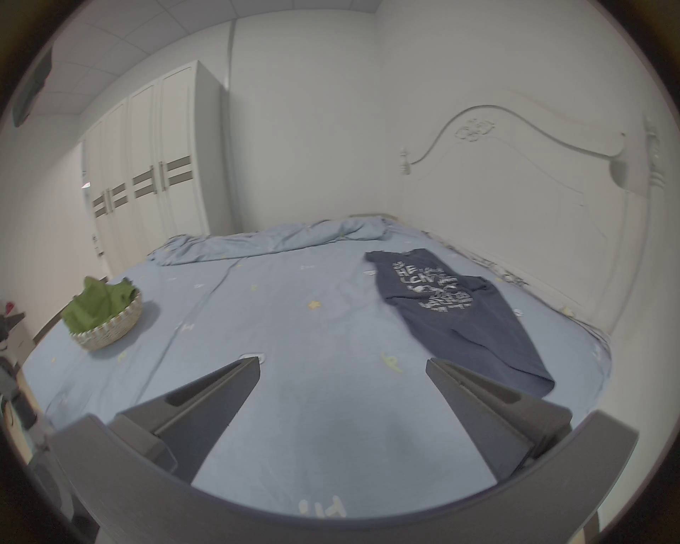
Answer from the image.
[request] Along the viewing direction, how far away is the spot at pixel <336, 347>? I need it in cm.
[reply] 30.7 centimeters
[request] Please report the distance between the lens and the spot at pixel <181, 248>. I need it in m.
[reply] 0.869 meters
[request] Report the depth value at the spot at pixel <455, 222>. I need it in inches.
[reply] 30.9 inches
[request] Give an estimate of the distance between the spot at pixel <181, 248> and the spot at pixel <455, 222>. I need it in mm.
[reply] 1504 millimeters
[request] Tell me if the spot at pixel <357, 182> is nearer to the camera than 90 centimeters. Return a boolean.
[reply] False
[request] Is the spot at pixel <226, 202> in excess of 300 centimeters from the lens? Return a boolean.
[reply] False
